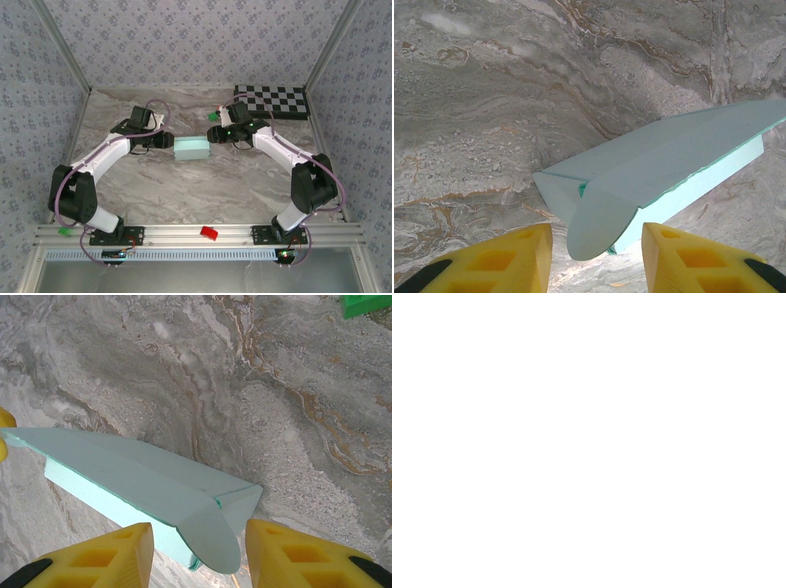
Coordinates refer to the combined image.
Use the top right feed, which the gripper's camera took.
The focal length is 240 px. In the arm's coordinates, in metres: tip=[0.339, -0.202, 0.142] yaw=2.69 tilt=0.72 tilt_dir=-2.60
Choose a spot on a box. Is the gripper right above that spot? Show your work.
Box: at (670, 152)
Where the gripper would land: (595, 236)
Error right in the picture ~ 0.048 m
Error up in the picture ~ 0.037 m
Picture right, in the arm's axes = (cos(yaw), sin(yaw)) = (cos(2.69), sin(2.69)) = (-0.900, 0.436)
Picture up, in the arm's axes = (-sin(yaw), cos(yaw)) = (-0.436, -0.900)
Move = error right * picture right + error up * picture up = 0.048 * (-0.900, 0.436) + 0.037 * (-0.436, -0.900) = (-0.059, -0.012) m
New position = tip + move = (0.339, -0.202) + (-0.059, -0.012) = (0.280, -0.214) m
Distance to move = sqrt((-0.059)**2 + (-0.012)**2) = 0.060 m
Lined up (within 0.02 m)? 0.060 >= 0.02, so no
